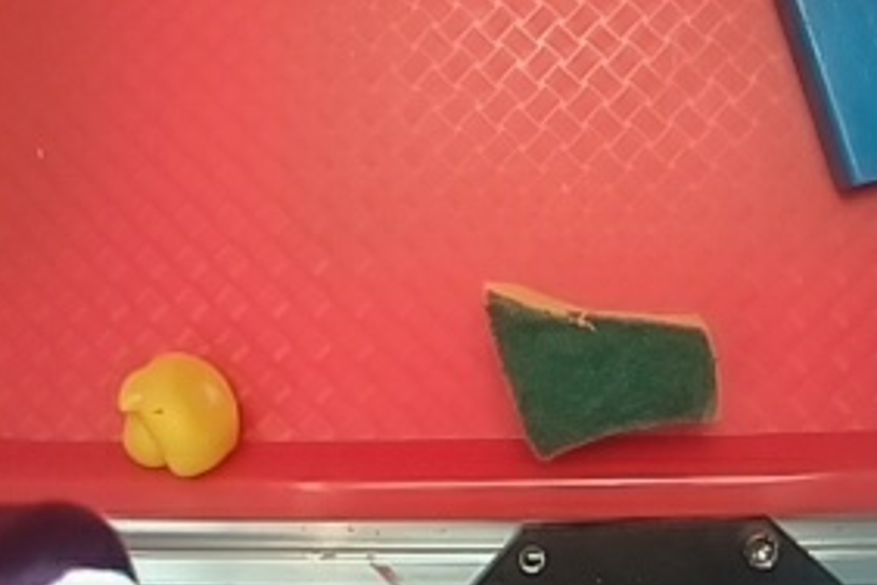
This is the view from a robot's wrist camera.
Input: Scanning sideways across the image, starting from which edge, right or left, would the blue block seen at <847, 20> turn up sooner?
Output: right
Input: To stop the yellow duck from being pushed sideways into the blue block seen at <847, 20>, which side of the yellow duck should a stopper go on, right or left, as the camera sees it?
Output: right
Input: If this photo were rotated 90 degrees counterclockwise, would the yellow duck end up nearer the bottom or top?
Output: bottom
